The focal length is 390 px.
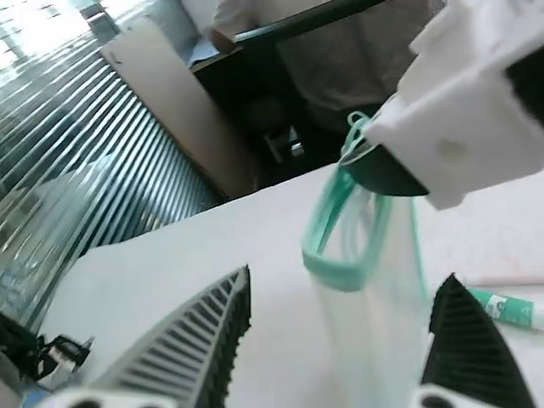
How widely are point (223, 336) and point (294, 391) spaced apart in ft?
0.842

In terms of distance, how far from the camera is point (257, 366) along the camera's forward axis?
0.354 metres

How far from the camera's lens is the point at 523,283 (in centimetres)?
31.8

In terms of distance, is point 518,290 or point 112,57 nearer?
point 518,290

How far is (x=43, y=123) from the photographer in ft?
2.417

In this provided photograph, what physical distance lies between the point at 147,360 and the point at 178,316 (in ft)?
0.053

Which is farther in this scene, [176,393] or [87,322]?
[87,322]

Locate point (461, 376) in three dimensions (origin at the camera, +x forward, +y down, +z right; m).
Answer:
(0.084, 0.038, 0.043)

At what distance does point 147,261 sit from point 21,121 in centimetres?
39.4

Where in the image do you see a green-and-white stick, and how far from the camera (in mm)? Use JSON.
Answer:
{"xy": [510, 308], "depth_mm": 304}

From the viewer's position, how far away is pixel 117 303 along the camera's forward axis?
1.575 feet

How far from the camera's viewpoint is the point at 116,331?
0.445 m

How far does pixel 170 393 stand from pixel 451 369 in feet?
0.202

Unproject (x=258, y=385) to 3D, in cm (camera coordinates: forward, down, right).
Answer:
(34.0, 16.2, -0.4)

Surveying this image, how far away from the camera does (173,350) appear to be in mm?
94

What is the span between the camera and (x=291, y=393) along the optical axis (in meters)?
0.324

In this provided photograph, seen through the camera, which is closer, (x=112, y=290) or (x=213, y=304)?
(x=213, y=304)

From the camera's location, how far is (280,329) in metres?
0.374
